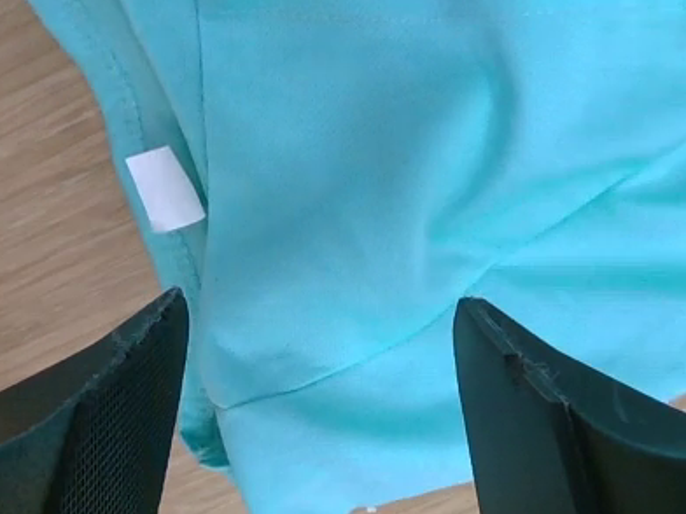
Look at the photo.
In this picture, how far from the camera is the cloth at (480, 63)?
A: 341 mm
B: 618 mm
C: 1119 mm
D: 188 mm
D: 188 mm
How much distance lies between the spot at pixel (326, 425) and the cloth at (480, 63), point to point?
A: 213 mm
B: 36 mm
C: 118 mm
D: 66 mm
C: 118 mm
Report the depth value at the spot at pixel (7, 123).
A: 145 mm
B: 215 mm
B: 215 mm
Identify the one closer to the camera: the spot at pixel (609, 319) or the spot at pixel (81, 450).
A: the spot at pixel (81, 450)
B: the spot at pixel (609, 319)
A: the spot at pixel (81, 450)
Along the viewing direction, how far away is the spot at pixel (566, 261)?
A: 217 mm
B: 130 mm
A: 217 mm
Please compute the straight-line distance between the spot at pixel (566, 261) and the spot at pixel (81, 450).
A: 79 mm
B: 758 mm
C: 168 mm
D: 356 mm
C: 168 mm
